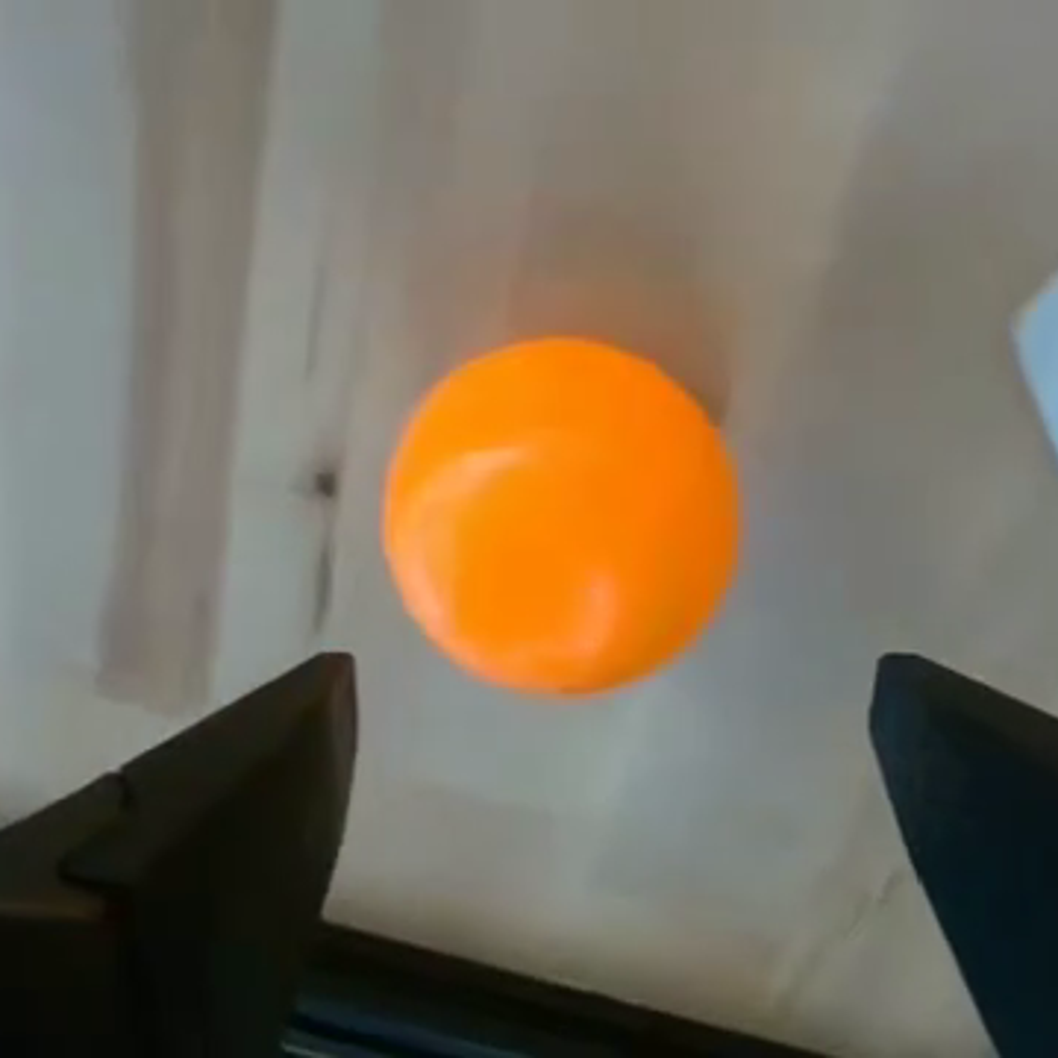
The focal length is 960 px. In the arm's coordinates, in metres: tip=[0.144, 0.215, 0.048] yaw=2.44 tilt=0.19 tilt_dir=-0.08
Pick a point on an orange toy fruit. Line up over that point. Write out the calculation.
Orange toy fruit: at (559, 530)
Where the gripper would land: (650, 613)
Error right in the image ≈ -0.013 m
Error up in the image ≈ 0.012 m
Image right, in the arm's axes = (cos(yaw), sin(yaw)) = (cos(2.44), sin(2.44)) = (-0.764, 0.645)
Image up, in the arm's axes = (-sin(yaw), cos(yaw)) = (-0.645, -0.764)
Move = error right × image right + error up × image up = -0.013 × (-0.764, 0.645) + 0.012 × (-0.645, -0.764) = (0.002, -0.018) m
New position = tip + move = (0.144, 0.215) + (0.002, -0.018) = (0.146, 0.197) m
Distance to move = √(0.002² + (-0.018)²) = 0.018 m
Lined up already (within 0.02 m)? 0.018 < 0.02, so yes
